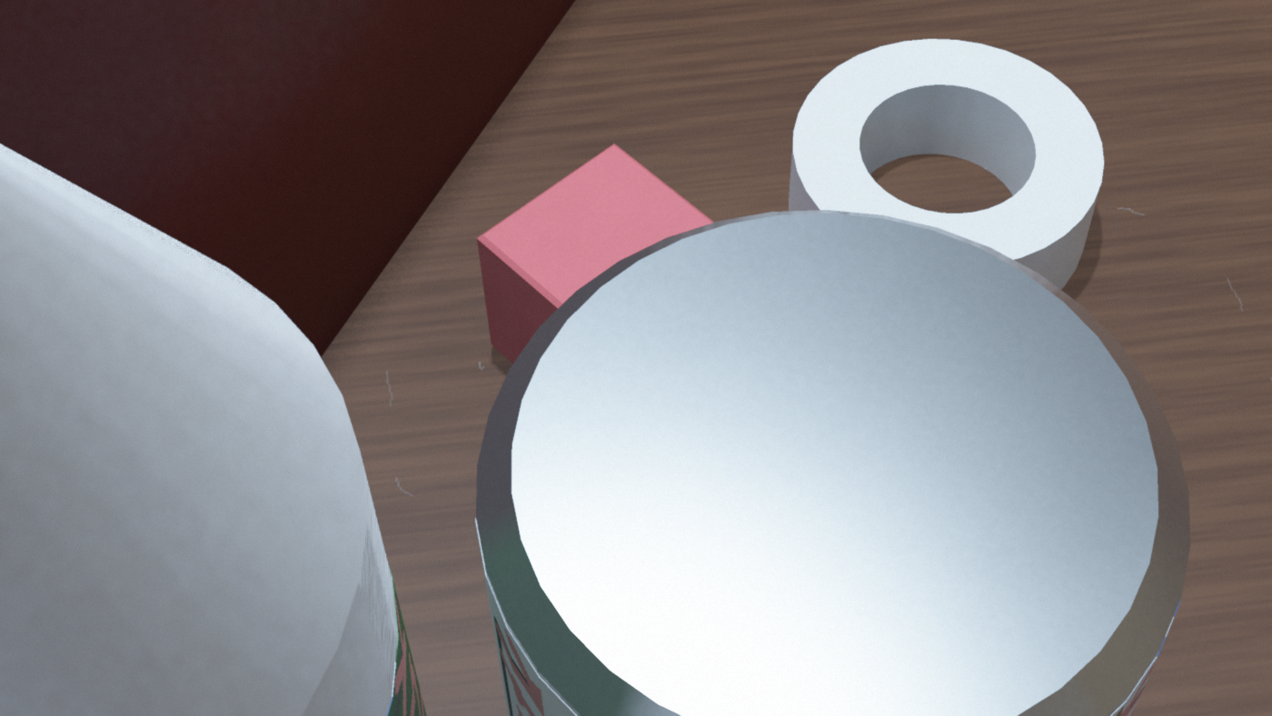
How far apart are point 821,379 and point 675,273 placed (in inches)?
0.84

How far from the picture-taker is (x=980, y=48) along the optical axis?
0.355 metres

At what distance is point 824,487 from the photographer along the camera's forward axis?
0.189 meters

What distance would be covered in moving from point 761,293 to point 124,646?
0.096 m

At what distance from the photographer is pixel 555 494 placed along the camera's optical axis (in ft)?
0.621

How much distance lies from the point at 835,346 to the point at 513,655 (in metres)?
0.047

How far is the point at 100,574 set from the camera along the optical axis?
0.124 m

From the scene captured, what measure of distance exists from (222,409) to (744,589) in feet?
0.213

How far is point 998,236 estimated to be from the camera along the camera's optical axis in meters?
0.327

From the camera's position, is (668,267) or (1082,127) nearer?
(668,267)

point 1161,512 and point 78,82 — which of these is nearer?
point 1161,512

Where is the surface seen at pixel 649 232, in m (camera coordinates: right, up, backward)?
(0.002, 0.021, -0.313)

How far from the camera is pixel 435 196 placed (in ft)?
1.183

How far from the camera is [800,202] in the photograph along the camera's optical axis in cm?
34.0

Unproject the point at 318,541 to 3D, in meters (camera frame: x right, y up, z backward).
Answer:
(-0.024, -0.014, -0.141)

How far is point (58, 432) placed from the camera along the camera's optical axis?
0.121 meters

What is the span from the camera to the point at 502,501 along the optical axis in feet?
0.624

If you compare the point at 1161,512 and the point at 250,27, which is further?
the point at 250,27

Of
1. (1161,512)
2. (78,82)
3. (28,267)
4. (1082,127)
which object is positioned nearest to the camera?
(28,267)

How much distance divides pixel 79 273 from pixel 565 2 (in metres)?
0.272

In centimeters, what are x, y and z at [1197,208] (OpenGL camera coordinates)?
(10.7, 2.8, -35.5)

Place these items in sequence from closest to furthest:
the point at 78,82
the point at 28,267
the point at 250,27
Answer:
the point at 28,267
the point at 78,82
the point at 250,27

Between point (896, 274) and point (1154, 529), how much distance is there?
0.040m
